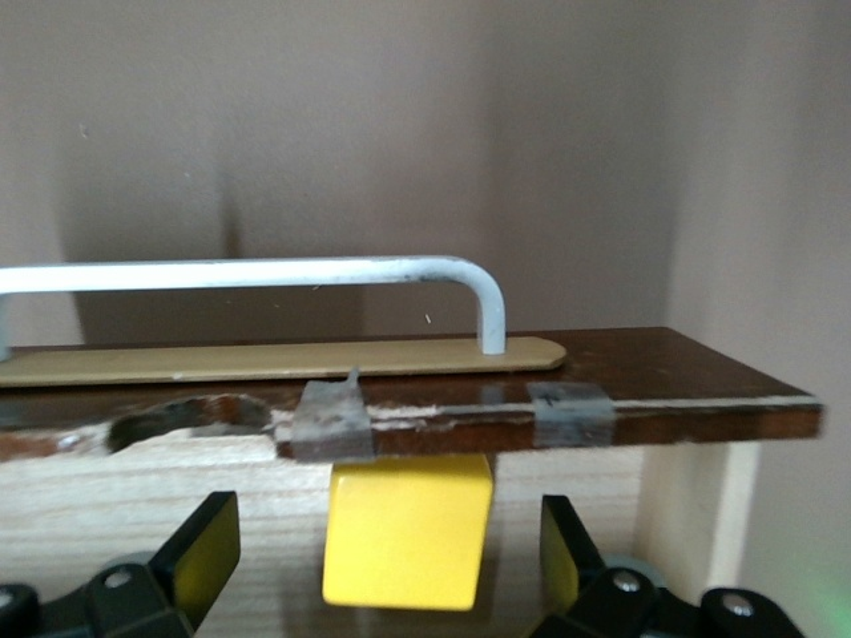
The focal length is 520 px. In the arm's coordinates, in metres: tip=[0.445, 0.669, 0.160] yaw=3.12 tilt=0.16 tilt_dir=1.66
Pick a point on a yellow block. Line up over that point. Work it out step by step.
Yellow block: at (406, 517)
Where the gripper would land: (395, 503)
Error right in the picture: about 0.003 m
Error up in the picture: about -0.006 m
Picture right, in the arm's axes = (cos(yaw), sin(yaw)) = (cos(3.12), sin(3.12)) = (-1.000, 0.022)
Picture up, in the arm's axes = (-sin(yaw), cos(yaw)) = (-0.022, -1.000)
Move = error right * picture right + error up * picture up = 0.003 * (-1.000, 0.022) + (-0.006) * (-0.022, -1.000) = (-0.003, 0.006) m
Goal = tip + move = (0.445, 0.669) + (-0.003, 0.006) = (0.442, 0.675) m
Distance to move = sqrt((-0.003)^2 + 0.006^2) = 0.007 m
Lined up to begin with (within 0.02 m)? 0.007 < 0.02, so yes
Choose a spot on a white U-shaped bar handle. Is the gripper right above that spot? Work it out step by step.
White U-shaped bar handle: at (338, 271)
Where the gripper would land: (395, 503)
Error right in the picture: about -0.016 m
Error up in the picture: about 0.074 m
Picture right, in the arm's axes = (cos(yaw), sin(yaw)) = (cos(3.12), sin(3.12)) = (-1.000, 0.022)
Picture up, in the arm's axes = (-sin(yaw), cos(yaw)) = (-0.022, -1.000)
Move = error right * picture right + error up * picture up = -0.016 * (-1.000, 0.022) + 0.074 * (-0.022, -1.000) = (0.014, -0.074) m
Goal = tip + move = (0.445, 0.669) + (0.014, -0.074) = (0.459, 0.595) m
Distance to move = sqrt(0.014^2 + (-0.074)^2) = 0.075 m
Lined up (within 0.02 m)? 0.075 >= 0.02, so no
